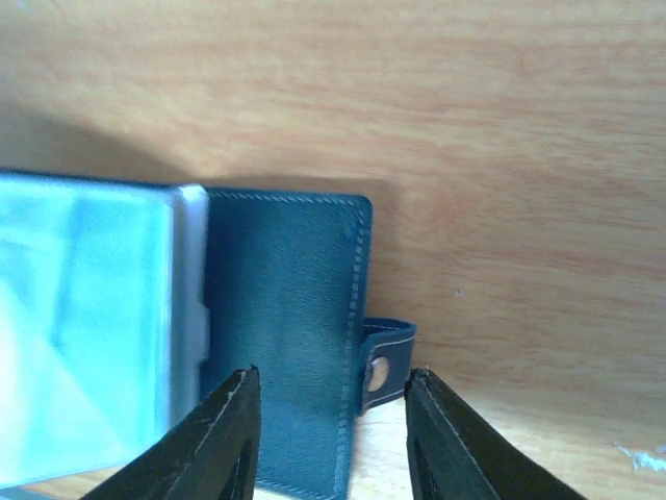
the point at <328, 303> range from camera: 0.129 m
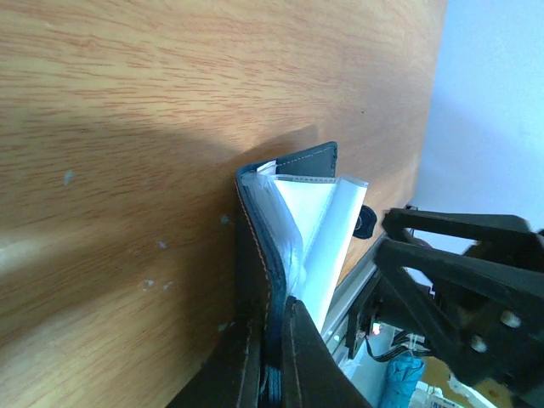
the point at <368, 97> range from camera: 0.279 m
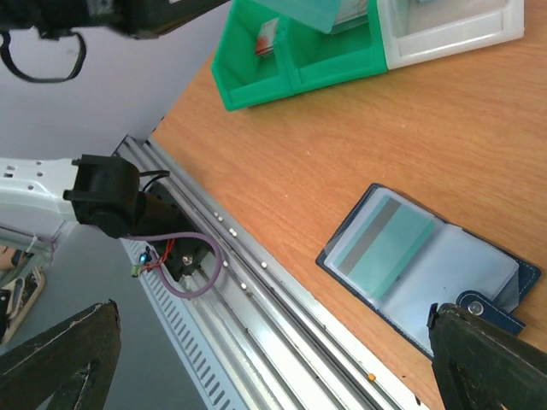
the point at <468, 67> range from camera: 0.342 m
